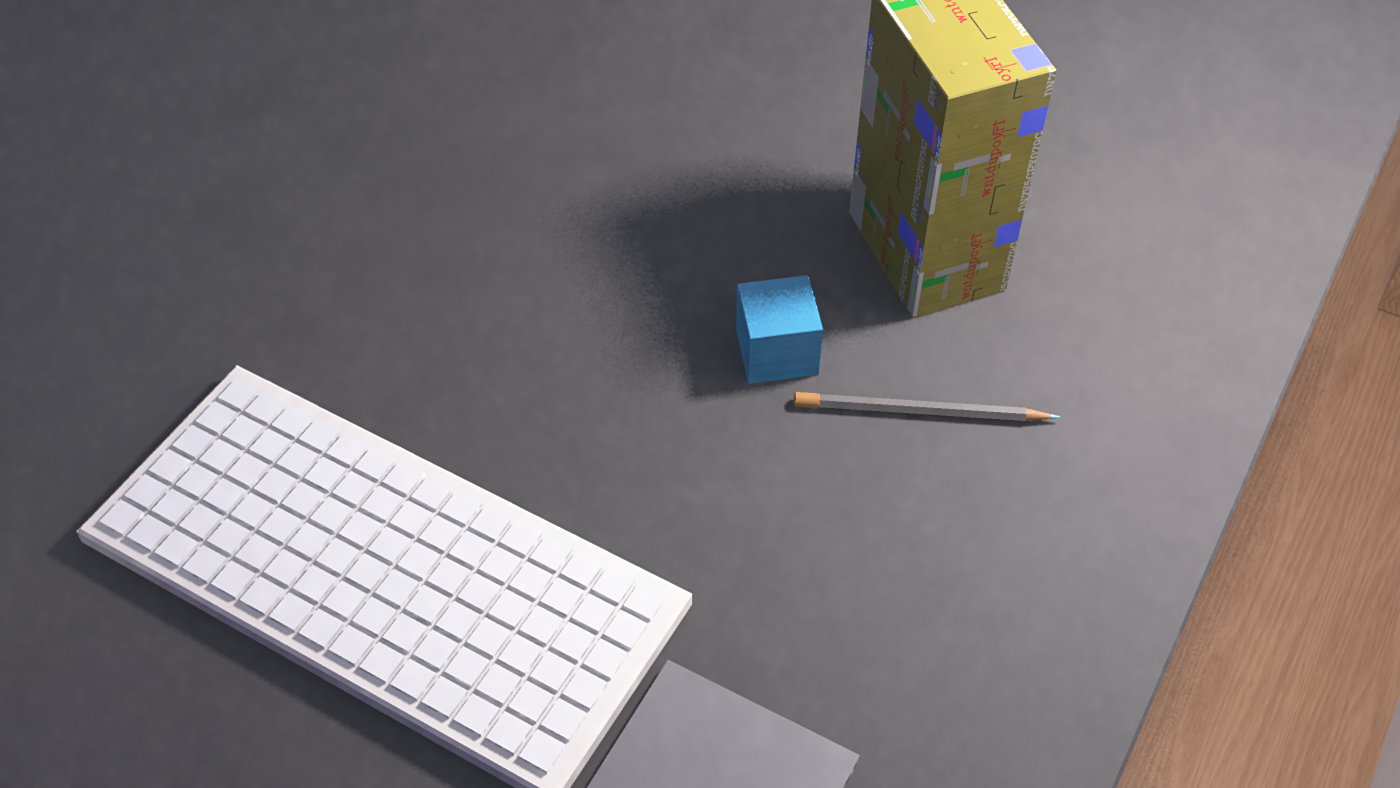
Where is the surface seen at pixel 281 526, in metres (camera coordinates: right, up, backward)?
(-0.220, -0.070, -0.842)

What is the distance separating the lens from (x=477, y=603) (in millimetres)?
813

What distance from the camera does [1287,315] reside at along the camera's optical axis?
95.3 centimetres

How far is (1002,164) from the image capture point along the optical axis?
2.855 ft

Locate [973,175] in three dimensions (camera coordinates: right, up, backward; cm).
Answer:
(14.8, 11.9, -86.8)

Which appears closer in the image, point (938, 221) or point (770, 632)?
point (770, 632)

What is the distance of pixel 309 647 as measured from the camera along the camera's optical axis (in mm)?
801

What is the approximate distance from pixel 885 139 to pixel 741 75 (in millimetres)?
202

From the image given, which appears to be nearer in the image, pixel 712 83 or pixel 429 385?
pixel 429 385

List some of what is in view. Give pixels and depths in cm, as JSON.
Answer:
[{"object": "pencil", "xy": [918, 407], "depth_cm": 90.1}, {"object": "cube", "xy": [778, 329], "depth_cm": 89.2}]

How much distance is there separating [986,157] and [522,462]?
0.303m

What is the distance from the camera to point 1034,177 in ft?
3.357

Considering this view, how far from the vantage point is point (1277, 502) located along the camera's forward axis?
5.592 ft

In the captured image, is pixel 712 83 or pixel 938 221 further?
pixel 712 83

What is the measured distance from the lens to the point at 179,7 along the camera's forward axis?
44.33 inches

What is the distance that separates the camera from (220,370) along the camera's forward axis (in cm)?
92.7

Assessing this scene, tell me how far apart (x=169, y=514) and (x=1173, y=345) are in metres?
0.573

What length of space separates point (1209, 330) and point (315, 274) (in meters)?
0.537
